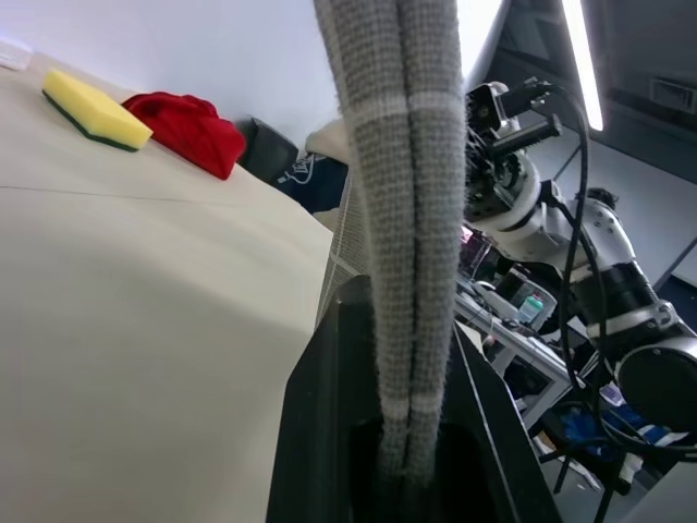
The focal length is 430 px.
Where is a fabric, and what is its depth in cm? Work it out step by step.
Pixel: (185, 122)
Opposite edges: (138, 95), (240, 156)
Span in the image = sqrt((240 - 138)**2 + (156 - 95)**2) = 119 px
True span ~ 15.6 cm
Distance from the camera = focal length * true span / span in the image = 430 * 15.6 / 119 = 56.4 cm
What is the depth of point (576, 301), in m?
0.36
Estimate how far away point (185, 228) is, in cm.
36.4
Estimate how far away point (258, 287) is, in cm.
35.3
